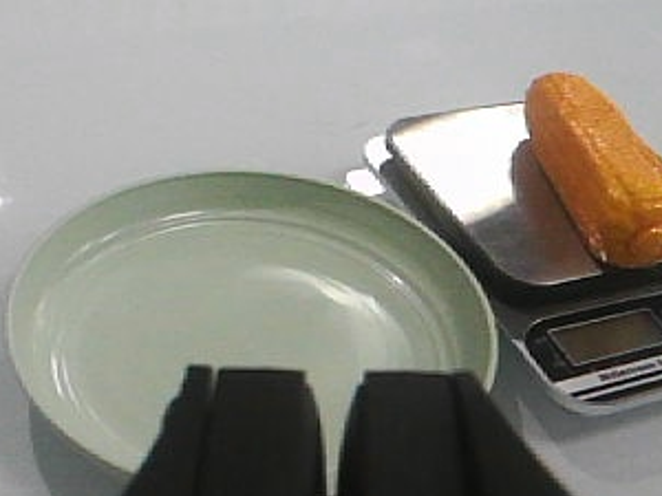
To push the scale near 614,340 out of the shot without it ever being centred, should the camera turn left or right? Left
If this image were projected onto a see-through screen, is the scale near 614,340 on the left or right for viewers behind the screen? Left
Scanning the photo from its right edge to its left, does the centre come before or after the corn? After
